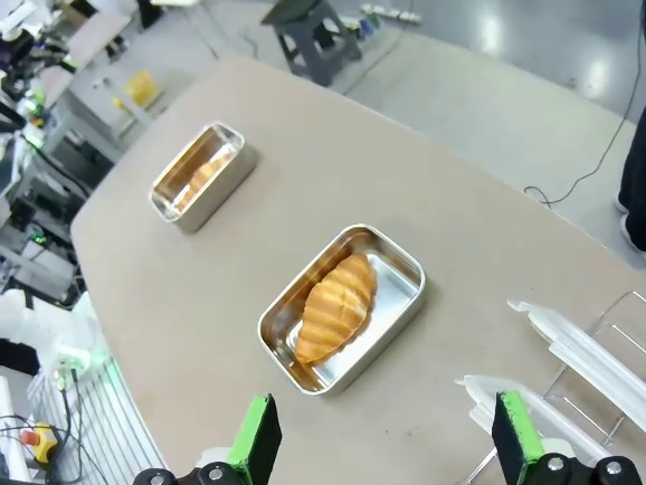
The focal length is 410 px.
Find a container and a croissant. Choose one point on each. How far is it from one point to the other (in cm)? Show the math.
Container: at (398, 273), depth ≈ 48.6 cm
Croissant: at (339, 302), depth ≈ 45.2 cm
Difference across the image ≈ 7.7 cm
Depth difference = 48.6 − 45.2 = 3.4 cm
Straight-line distance = √(difference across the image² + depth difference²) = √(7.7² + 3.4²) = 8.4 cm
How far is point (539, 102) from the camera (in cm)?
159.9
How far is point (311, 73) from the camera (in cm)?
203.7
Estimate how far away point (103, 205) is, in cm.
80.1
